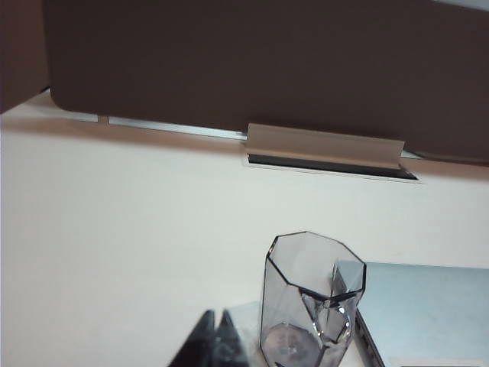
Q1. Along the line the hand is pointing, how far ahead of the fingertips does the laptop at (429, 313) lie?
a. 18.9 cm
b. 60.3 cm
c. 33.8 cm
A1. a

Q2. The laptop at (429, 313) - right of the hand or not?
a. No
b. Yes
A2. b

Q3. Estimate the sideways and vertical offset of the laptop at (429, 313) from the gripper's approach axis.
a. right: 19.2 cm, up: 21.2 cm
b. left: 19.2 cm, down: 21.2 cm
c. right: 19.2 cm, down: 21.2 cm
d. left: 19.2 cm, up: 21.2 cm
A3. c

